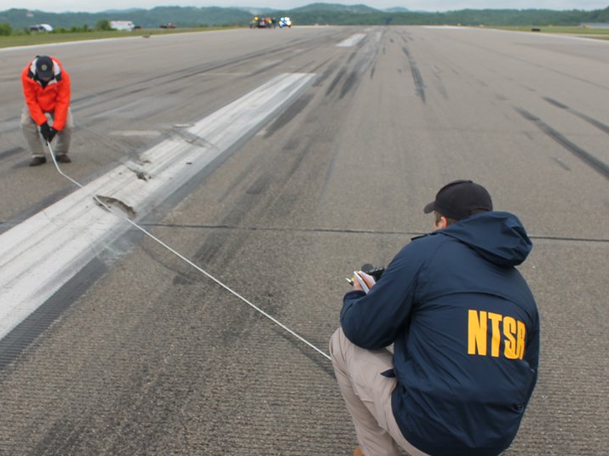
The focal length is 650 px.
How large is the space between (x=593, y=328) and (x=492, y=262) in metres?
2.14

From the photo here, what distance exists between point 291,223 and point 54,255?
207 centimetres

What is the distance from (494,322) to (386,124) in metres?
9.11

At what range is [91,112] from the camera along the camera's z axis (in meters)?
12.6

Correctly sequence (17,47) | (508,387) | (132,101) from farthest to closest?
(17,47)
(132,101)
(508,387)

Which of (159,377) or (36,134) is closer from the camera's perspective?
(159,377)

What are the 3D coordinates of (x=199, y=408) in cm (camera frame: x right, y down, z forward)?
(-51, 88, 316)

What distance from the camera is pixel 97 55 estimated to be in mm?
29372

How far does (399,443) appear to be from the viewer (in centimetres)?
246

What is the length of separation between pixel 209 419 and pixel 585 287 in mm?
2983

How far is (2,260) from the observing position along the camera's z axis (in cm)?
504

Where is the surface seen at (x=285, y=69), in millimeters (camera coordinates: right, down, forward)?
(-618, -5191, 21325)

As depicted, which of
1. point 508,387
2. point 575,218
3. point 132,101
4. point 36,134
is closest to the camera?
point 508,387

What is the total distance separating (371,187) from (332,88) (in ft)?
30.7

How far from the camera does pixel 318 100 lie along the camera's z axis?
14.0 m

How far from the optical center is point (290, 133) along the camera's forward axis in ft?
33.7

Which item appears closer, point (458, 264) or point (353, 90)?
point (458, 264)

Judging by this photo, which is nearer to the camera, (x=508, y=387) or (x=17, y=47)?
(x=508, y=387)

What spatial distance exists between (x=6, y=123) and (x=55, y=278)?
7704 millimetres

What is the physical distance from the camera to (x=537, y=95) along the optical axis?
15.4m

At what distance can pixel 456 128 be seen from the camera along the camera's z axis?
35.6ft

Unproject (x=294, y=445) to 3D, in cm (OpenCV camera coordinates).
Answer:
(-5, 98, 293)

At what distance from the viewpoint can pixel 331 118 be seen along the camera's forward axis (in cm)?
1172
